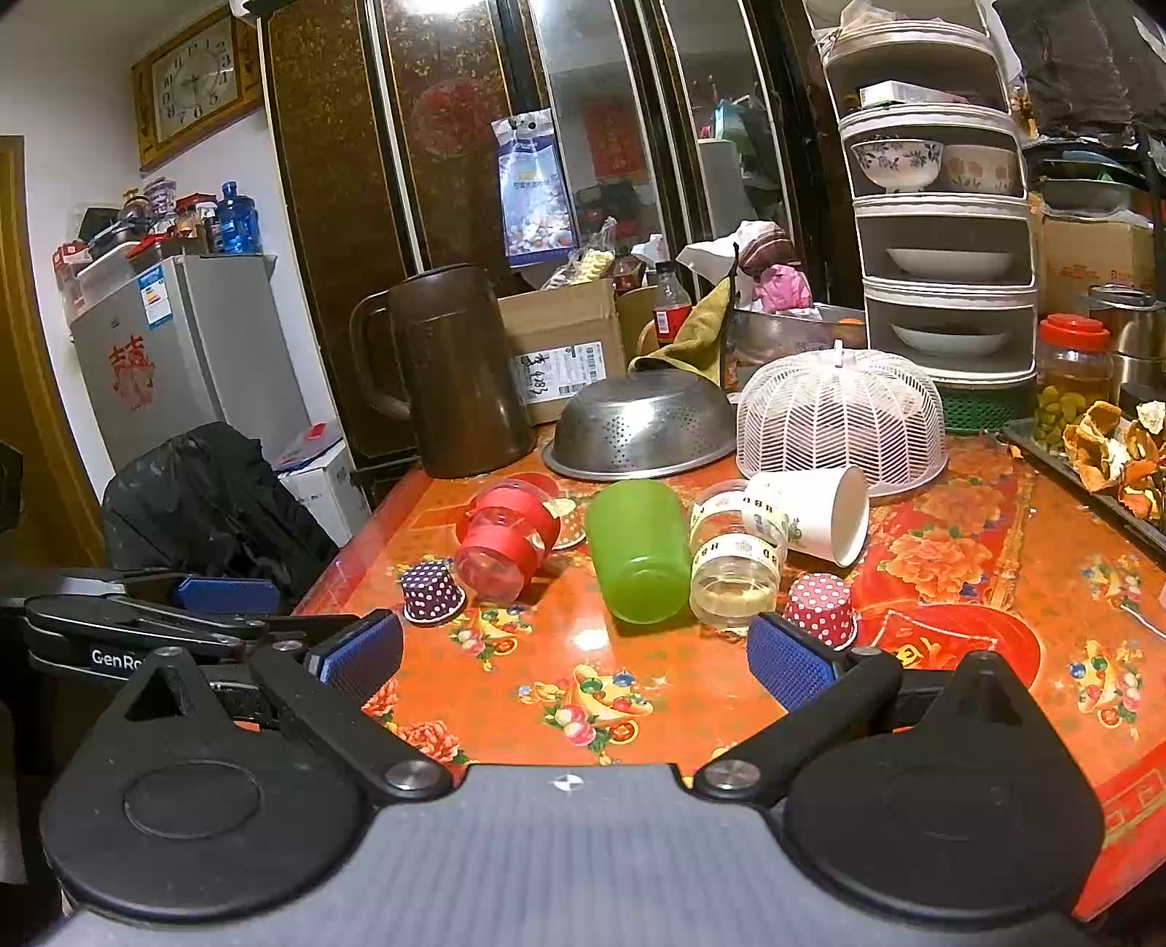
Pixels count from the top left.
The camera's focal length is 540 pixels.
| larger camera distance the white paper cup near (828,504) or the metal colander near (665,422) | The metal colander |
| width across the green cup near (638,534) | 0.061 metres |
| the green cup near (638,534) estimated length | 0.098 metres |
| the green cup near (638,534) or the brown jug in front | The green cup |
